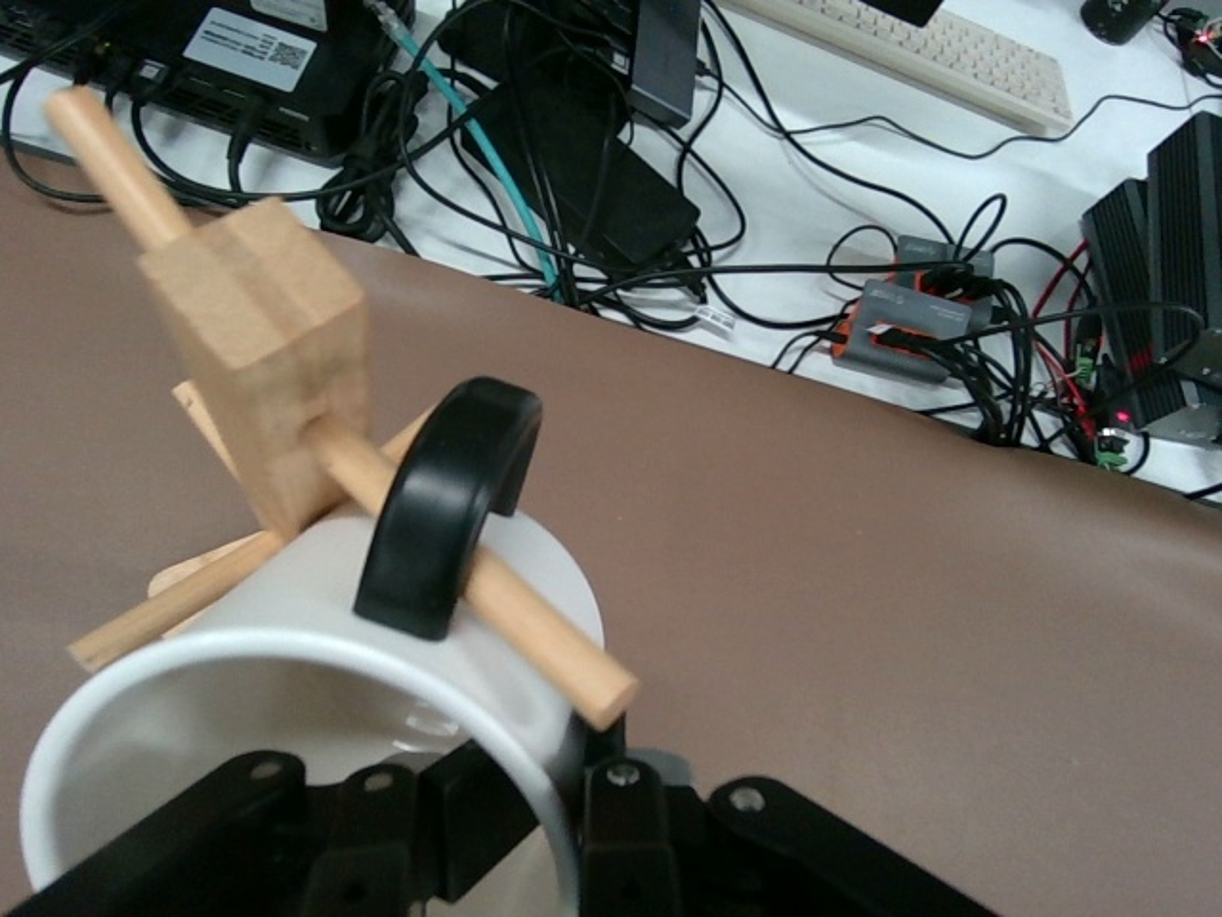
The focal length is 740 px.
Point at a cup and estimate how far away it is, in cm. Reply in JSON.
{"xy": [350, 717], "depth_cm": 17.8}
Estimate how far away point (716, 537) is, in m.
0.50
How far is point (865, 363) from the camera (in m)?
0.59
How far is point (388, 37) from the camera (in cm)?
54.2
